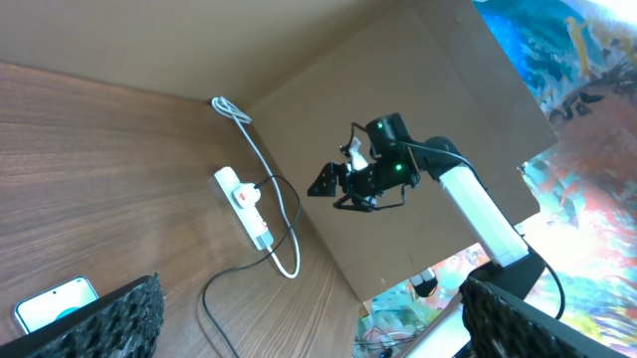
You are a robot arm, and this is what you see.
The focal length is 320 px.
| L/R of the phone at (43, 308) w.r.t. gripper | left |
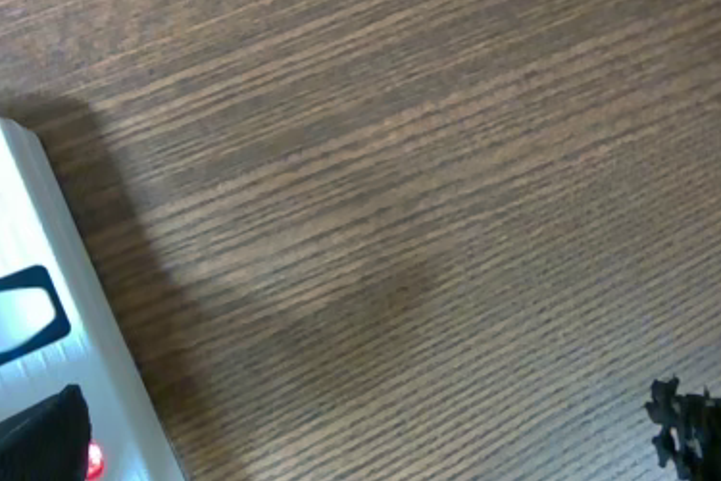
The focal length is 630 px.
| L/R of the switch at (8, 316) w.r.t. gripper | left |
